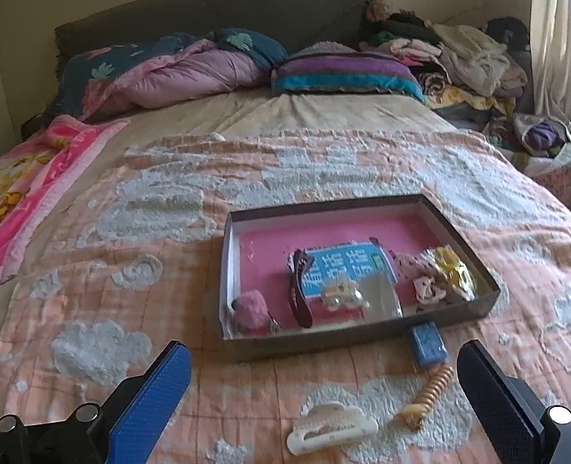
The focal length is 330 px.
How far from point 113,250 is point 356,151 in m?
0.55

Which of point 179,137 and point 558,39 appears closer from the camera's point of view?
point 179,137

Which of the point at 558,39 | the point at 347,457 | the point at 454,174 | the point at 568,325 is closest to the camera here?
the point at 347,457

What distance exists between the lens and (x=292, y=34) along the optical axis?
1.79m

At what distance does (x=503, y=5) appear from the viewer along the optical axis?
1.47 meters

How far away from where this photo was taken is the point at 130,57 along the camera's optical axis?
112.1 centimetres

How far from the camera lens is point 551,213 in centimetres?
48.4

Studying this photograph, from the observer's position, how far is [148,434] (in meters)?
0.08

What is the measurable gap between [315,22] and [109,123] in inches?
55.06

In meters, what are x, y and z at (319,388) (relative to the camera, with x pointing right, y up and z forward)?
(0.029, -0.144, 0.279)

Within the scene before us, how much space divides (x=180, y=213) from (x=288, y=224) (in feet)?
0.63

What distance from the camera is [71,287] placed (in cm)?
40.3

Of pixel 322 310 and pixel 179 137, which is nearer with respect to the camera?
pixel 322 310

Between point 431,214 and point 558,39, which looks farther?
point 558,39

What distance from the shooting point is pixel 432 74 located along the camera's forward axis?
1467 mm

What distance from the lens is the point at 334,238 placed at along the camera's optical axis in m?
0.46

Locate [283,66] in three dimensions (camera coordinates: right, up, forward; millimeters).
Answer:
(-23, 674, 1225)

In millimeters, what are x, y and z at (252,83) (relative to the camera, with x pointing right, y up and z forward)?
(-155, 642, 1319)

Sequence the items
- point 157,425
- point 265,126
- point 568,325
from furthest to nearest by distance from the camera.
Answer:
point 265,126, point 568,325, point 157,425

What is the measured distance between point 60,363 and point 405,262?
426mm

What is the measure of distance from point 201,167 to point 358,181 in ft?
1.06

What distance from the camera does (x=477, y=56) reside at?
4.532 feet

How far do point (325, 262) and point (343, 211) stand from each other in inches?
4.11
